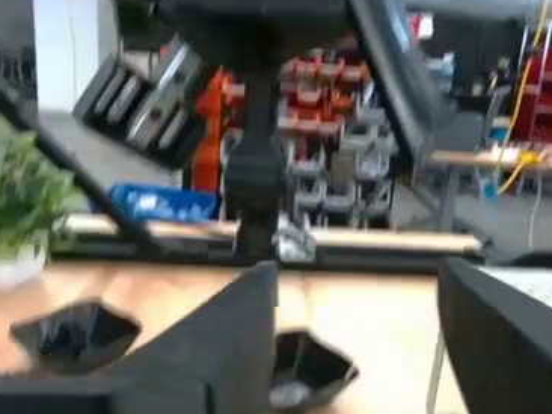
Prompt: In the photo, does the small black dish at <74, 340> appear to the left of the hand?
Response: Yes.

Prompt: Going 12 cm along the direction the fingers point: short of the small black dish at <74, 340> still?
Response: Yes.

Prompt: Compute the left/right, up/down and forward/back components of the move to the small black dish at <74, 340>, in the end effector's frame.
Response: Left: 23.0 cm, down: 23.3 cm and forward: 28.1 cm.

